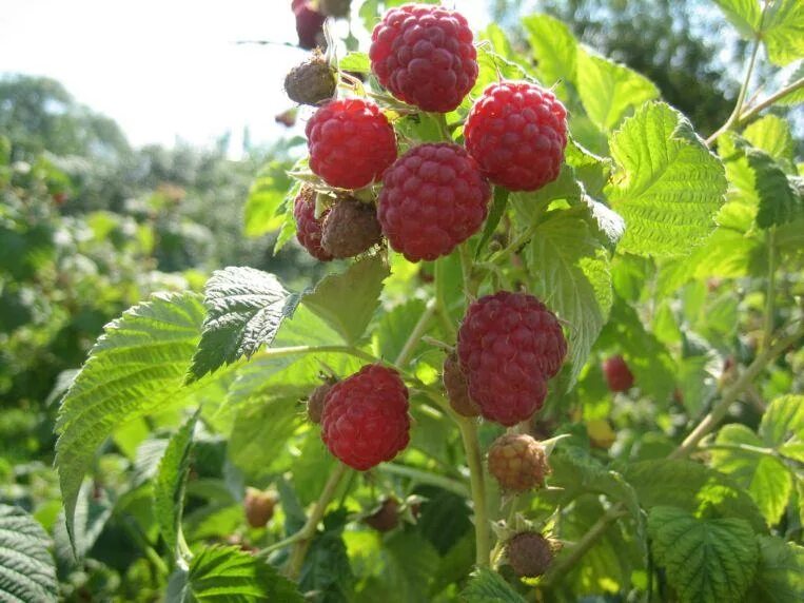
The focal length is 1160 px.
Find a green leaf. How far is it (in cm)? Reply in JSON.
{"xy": [123, 382], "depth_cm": 24.5}
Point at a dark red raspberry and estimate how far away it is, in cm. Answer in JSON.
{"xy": [510, 354], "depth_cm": 21.6}
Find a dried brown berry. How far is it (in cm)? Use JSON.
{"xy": [457, 388], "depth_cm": 23.0}
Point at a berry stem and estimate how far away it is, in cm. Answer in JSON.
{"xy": [476, 490], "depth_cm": 23.8}
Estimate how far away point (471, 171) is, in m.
0.22
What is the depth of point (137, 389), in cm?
24.7
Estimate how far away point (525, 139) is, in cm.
21.7
